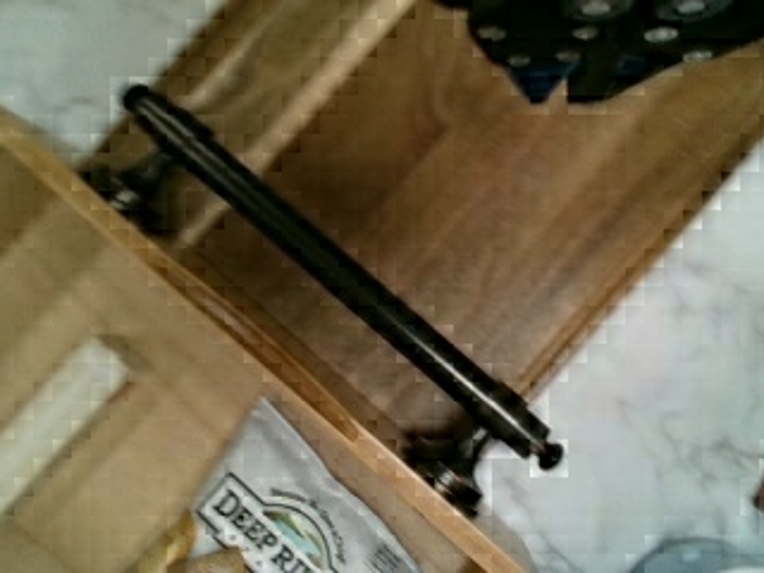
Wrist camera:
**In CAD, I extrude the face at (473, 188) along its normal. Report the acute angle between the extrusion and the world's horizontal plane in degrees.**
89

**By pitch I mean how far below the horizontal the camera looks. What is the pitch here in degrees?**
84

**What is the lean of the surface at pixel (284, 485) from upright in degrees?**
66

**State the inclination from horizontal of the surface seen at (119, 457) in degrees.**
0

